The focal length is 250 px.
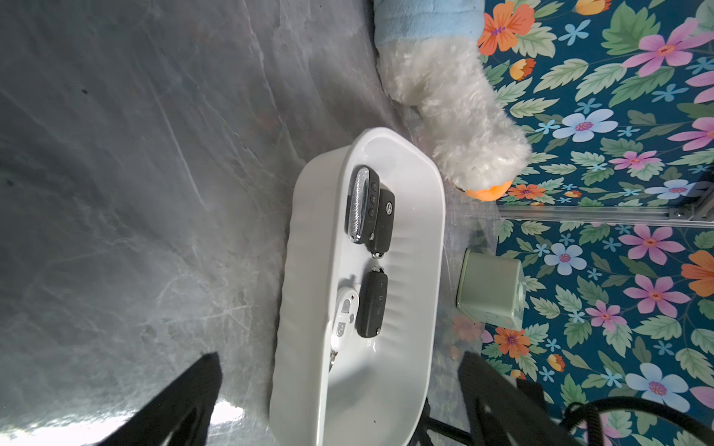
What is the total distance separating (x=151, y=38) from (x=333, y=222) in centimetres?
12.6

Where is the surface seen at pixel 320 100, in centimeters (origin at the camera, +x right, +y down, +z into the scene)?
(-2.1, -9.8, 21.0)

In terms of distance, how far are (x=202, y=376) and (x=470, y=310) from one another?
56.7 centimetres

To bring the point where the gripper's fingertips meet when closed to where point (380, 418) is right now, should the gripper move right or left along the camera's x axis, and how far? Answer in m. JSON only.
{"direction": "right", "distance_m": 0.034}

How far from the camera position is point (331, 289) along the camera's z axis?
137 mm

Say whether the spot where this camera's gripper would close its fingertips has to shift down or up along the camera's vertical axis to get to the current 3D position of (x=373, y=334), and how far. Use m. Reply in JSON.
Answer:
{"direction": "down", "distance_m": 0.057}

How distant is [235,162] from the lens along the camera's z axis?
0.523ft

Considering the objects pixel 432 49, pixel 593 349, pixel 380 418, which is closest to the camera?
pixel 432 49

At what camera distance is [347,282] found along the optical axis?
24.8cm

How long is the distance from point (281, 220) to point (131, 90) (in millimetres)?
105

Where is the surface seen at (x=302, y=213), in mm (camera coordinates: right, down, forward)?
(-30, -7, 173)

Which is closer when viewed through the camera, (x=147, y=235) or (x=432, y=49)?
(x=147, y=235)

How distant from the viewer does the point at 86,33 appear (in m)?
0.108

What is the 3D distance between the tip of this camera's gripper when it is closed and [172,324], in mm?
106

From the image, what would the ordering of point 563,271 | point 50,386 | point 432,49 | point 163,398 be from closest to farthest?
1. point 163,398
2. point 50,386
3. point 432,49
4. point 563,271

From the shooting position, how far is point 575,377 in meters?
0.674

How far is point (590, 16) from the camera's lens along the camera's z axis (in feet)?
1.077

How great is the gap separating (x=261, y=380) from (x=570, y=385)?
885 millimetres

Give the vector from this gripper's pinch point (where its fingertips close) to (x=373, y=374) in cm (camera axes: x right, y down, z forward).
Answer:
(3.1, 10.6, 18.3)

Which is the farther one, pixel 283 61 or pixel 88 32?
pixel 283 61

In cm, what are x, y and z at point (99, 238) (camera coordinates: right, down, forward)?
(-11.3, 0.6, 11.5)

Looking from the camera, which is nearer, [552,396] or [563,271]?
[552,396]

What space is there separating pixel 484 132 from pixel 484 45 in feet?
0.961

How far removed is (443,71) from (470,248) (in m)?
0.462

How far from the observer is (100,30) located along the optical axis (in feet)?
0.365

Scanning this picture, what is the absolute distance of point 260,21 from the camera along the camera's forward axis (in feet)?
0.549

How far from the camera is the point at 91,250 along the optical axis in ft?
0.370
